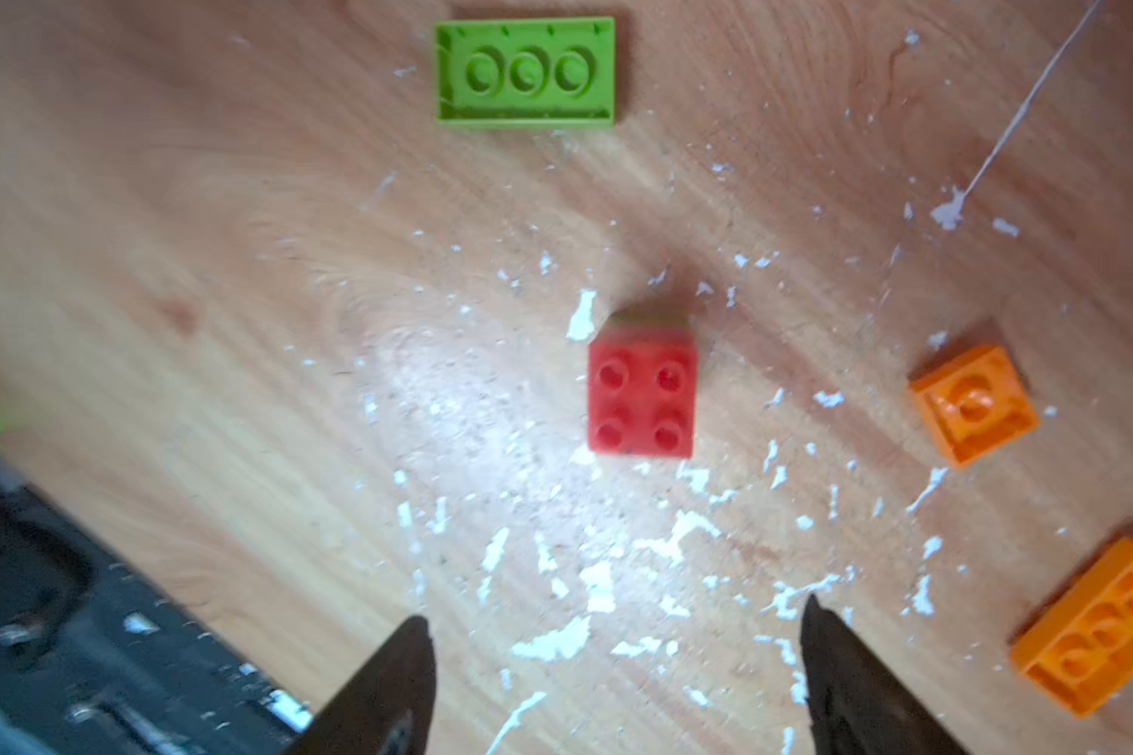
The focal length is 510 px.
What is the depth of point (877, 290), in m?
0.19
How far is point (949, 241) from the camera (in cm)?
18.8
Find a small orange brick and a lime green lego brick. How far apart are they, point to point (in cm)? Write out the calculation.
Small orange brick: pixel (1130, 603), depth: about 19.7 cm
Lime green lego brick: pixel (521, 72), depth: about 18.4 cm
Offset across the image: about 29.9 cm
Depth offset = 19.7 - 18.4 = 1.3 cm
Total distance = sqrt(offset across the image^2 + depth offset^2) = sqrt(29.9^2 + 1.3^2) = 29.9 cm
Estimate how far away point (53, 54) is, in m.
0.21
